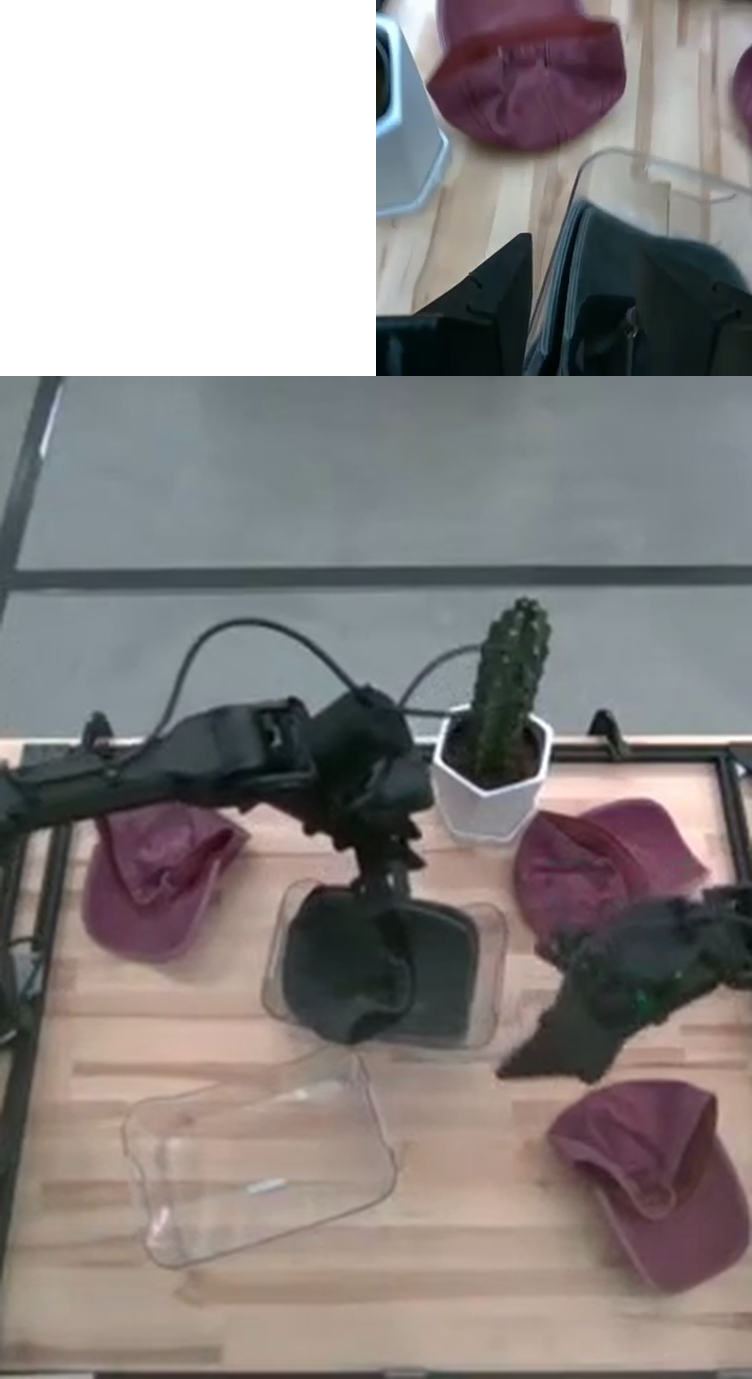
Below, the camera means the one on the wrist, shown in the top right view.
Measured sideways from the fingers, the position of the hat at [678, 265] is 2.1 cm to the right.
